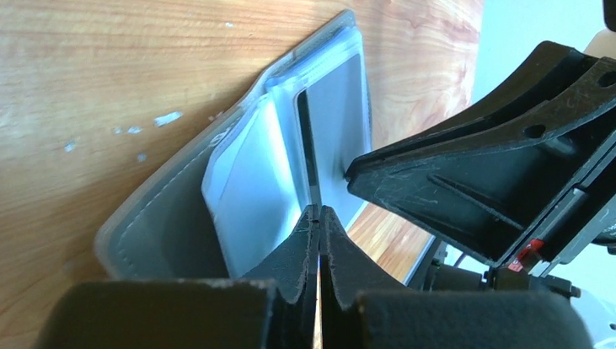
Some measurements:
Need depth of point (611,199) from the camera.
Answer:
The camera is 5.7 inches from point (611,199).
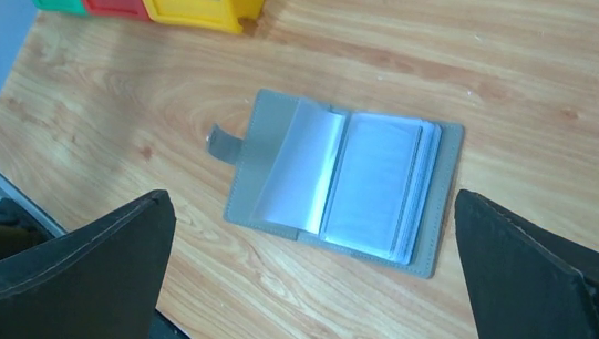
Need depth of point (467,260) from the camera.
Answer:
The camera is 5.3 inches from point (467,260).
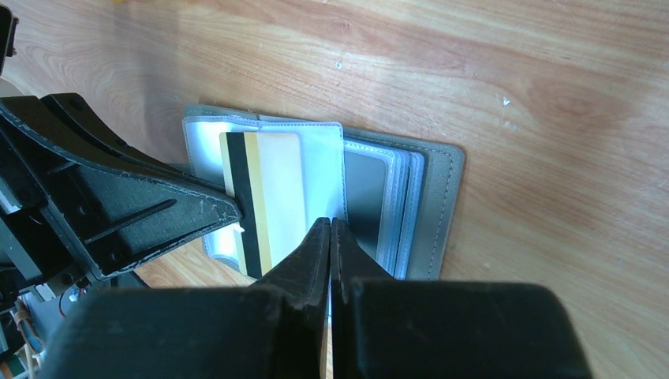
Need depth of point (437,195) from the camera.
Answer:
The camera is 5.2 inches from point (437,195).
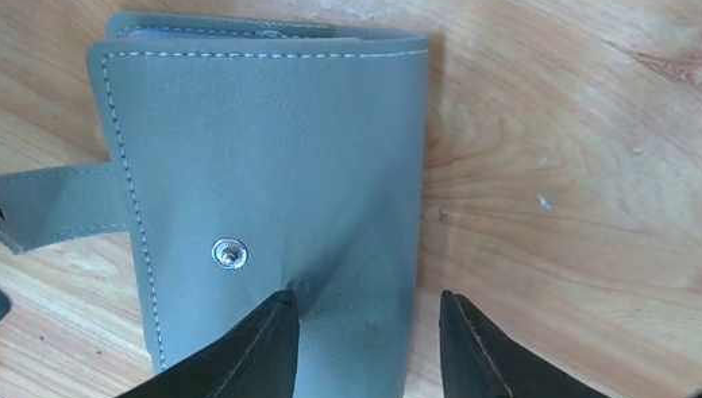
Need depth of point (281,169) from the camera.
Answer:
The camera is 5.3 inches from point (281,169).
